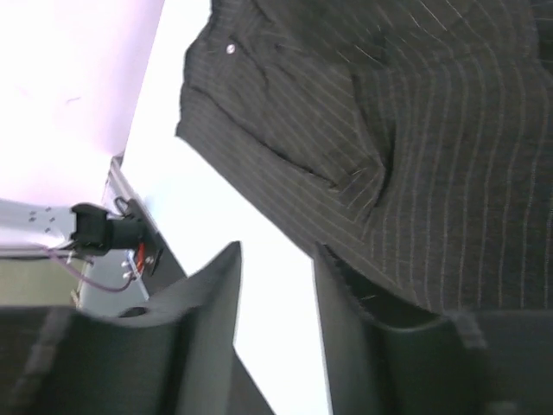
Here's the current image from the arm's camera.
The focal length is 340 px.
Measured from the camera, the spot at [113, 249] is 63.9 cm away.
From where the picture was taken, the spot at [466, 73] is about 25.0 cm away.
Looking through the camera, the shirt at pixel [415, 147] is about 27.0 cm away.
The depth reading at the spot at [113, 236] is 63.2 cm.
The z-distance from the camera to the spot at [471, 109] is 24.3 cm.
